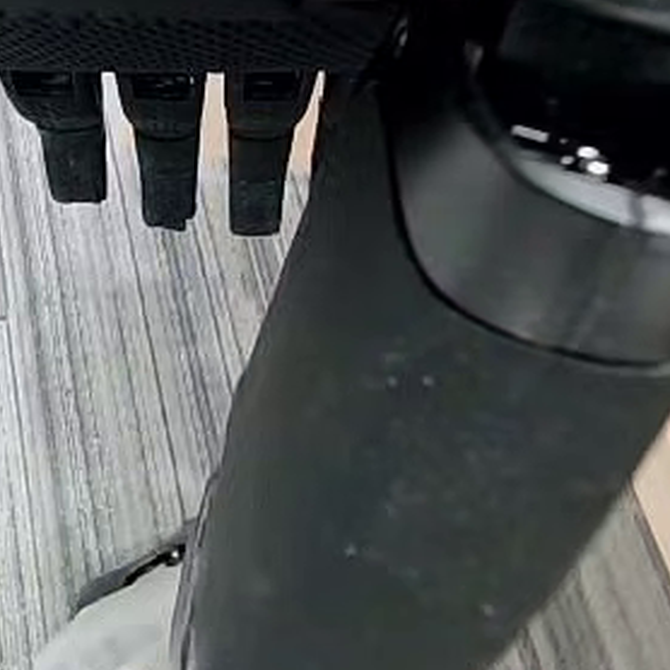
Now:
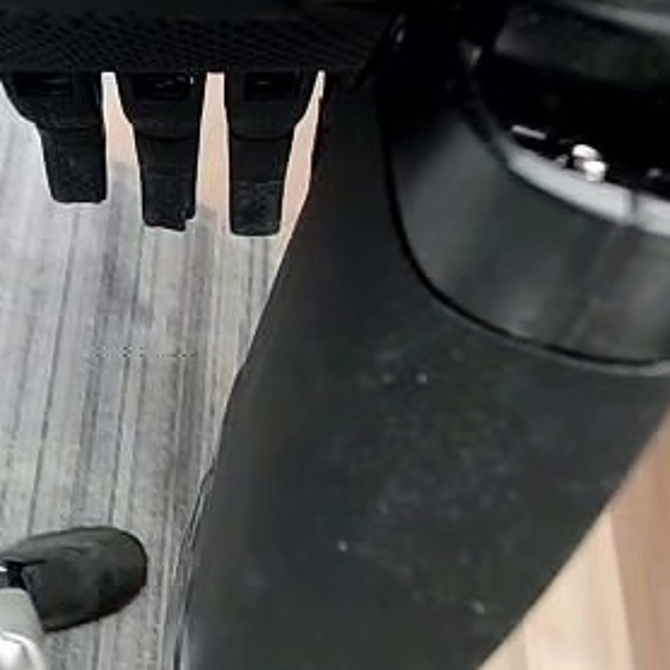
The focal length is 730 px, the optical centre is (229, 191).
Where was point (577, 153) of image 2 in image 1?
on the gripper
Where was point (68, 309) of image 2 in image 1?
[150, 302]
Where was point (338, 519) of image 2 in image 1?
on the gripper
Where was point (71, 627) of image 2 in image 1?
hidden
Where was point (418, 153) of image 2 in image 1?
on the gripper
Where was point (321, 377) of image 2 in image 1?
on the gripper
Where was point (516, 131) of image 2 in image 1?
on the gripper
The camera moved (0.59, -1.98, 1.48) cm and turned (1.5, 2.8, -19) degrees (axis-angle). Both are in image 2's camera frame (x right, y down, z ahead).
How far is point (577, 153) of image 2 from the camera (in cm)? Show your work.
Match in image 1: it moves with the camera, so can't triangulate
Estimated depth ≈ 5.7 cm
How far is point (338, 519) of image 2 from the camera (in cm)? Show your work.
Match in image 1: it moves with the camera, so can't triangulate
Estimated depth ≈ 6.4 cm
